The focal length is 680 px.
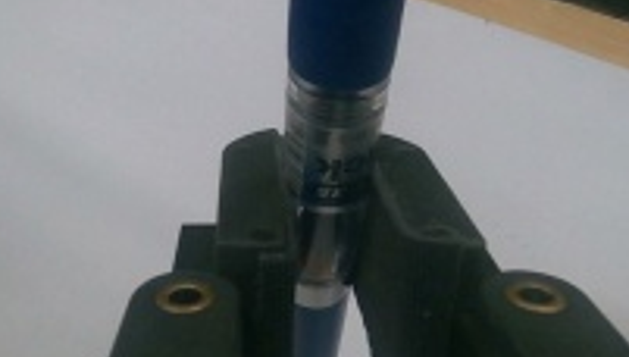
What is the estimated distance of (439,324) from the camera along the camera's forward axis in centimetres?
7.2

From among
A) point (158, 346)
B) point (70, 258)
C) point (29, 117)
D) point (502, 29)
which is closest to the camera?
point (158, 346)

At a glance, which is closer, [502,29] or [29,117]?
[29,117]

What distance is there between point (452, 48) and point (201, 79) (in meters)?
0.143

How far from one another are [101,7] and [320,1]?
0.382 meters

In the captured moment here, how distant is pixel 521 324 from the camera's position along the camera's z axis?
6.3 centimetres

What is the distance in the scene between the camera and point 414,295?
6.9 cm

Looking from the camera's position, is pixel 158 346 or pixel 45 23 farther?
pixel 45 23

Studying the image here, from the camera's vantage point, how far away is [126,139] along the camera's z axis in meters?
0.312

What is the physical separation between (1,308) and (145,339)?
0.208 metres

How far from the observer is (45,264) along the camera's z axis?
252 mm

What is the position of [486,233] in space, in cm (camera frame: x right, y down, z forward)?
(6.8, 2.2, 28.3)

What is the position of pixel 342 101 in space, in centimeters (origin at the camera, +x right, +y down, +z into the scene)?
(0.3, -0.8, 6.9)

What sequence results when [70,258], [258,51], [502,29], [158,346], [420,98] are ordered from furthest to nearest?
[502,29], [258,51], [420,98], [70,258], [158,346]

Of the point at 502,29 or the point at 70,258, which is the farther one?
the point at 502,29

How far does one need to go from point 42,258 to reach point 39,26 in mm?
189

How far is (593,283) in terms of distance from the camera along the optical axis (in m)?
0.267

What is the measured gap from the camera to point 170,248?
0.263 metres

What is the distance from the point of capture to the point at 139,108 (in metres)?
0.331

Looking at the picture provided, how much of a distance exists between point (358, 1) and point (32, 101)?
12.07 inches

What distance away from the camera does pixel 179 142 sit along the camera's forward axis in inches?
12.35

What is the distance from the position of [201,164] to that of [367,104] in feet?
0.784

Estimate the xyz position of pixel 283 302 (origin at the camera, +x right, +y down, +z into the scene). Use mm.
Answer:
(-3, 12, 65)
